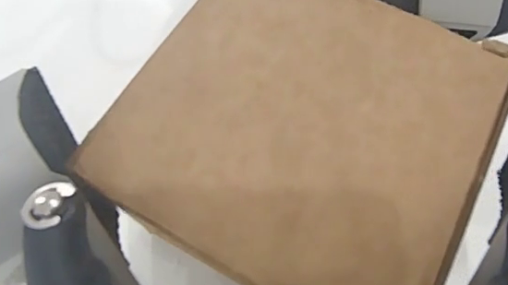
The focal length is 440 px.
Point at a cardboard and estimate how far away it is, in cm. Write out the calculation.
Location: (307, 133)
Endpoints: (142, 70), (469, 213)
Size in the image = √((469 − 142)² + (213 − 70)²) = 357 px
True size ≈ 8.1 cm
Depth = focal length × true size / size in the image = 440 × 8.1 / 357 = 10.0 cm
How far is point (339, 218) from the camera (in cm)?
9.0
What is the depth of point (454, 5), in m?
0.118
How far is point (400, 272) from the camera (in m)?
0.087
